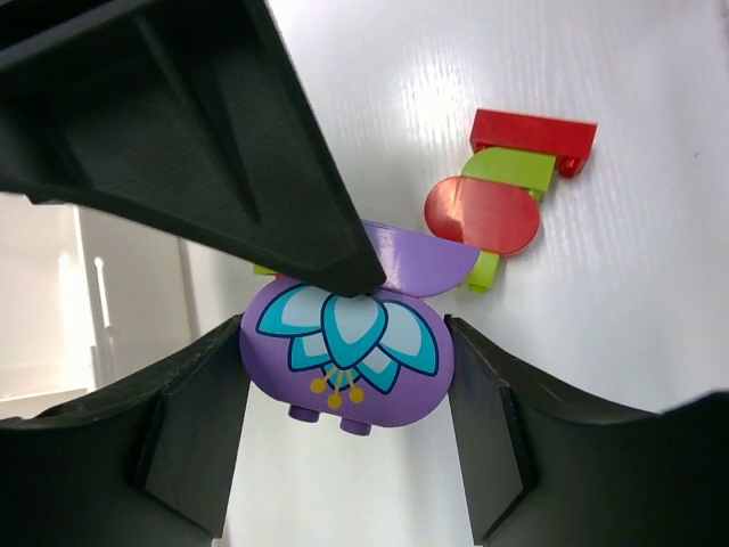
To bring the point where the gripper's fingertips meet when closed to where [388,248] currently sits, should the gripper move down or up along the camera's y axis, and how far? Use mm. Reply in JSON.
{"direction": "up", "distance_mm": 25}

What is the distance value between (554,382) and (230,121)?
0.09 meters

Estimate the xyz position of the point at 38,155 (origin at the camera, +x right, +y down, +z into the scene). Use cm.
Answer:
(-7.1, -2.5, 9.4)

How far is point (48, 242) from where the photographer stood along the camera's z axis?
37.4 centimetres

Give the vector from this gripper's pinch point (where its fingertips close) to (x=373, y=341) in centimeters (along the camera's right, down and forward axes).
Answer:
(0.8, 0.1, -2.3)

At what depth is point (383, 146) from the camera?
298 millimetres

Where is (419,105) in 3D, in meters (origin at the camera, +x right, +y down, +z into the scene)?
(0.033, -0.110, 0.291)

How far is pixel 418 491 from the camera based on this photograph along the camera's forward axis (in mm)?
280

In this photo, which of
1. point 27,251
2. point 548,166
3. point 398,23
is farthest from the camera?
point 27,251

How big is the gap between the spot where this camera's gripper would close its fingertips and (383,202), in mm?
162

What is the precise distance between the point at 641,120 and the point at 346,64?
189mm

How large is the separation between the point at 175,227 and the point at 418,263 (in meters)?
0.06

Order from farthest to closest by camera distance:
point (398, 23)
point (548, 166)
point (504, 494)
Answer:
point (398, 23) → point (548, 166) → point (504, 494)

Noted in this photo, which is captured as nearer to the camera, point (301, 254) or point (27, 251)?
point (301, 254)

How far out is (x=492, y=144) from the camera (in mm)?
247

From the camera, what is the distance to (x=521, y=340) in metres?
0.27

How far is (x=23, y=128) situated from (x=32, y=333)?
0.34 metres

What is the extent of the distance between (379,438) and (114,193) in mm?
235

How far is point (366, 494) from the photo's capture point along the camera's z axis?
0.29m

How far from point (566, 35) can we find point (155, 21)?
255 mm

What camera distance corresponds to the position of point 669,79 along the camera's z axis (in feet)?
0.81

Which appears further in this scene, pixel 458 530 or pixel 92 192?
pixel 458 530

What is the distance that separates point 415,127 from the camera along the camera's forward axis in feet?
0.96

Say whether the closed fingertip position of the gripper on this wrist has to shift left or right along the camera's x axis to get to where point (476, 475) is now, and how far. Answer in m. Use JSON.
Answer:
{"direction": "right", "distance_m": 0.033}

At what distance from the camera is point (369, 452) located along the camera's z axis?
291 mm

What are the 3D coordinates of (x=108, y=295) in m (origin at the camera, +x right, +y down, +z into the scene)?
(-0.164, 0.014, 0.279)

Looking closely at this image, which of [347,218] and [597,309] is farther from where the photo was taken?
[597,309]
